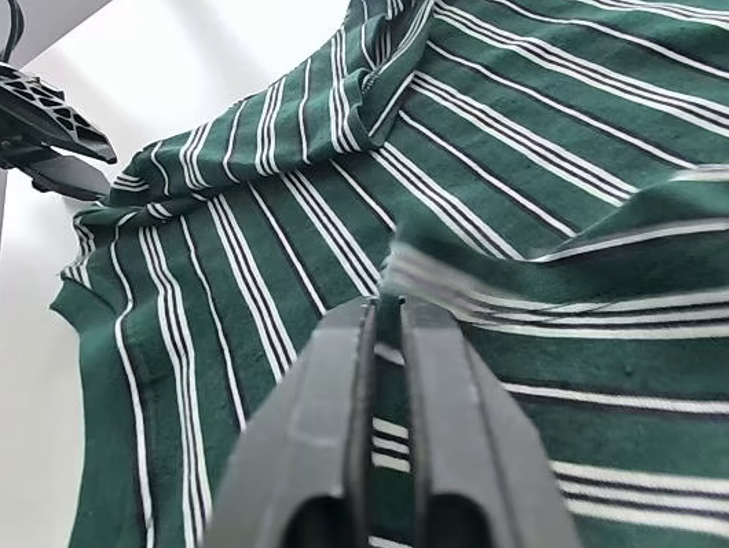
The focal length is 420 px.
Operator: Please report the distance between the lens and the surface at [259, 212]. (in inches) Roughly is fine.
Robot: 8
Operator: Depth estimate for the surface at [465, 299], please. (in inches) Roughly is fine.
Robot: 5
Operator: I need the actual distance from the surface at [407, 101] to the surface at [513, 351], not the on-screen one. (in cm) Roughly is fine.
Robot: 15
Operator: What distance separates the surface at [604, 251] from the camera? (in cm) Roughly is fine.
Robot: 11
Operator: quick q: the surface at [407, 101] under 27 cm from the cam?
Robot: Yes.
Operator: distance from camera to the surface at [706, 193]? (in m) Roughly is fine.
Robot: 0.10
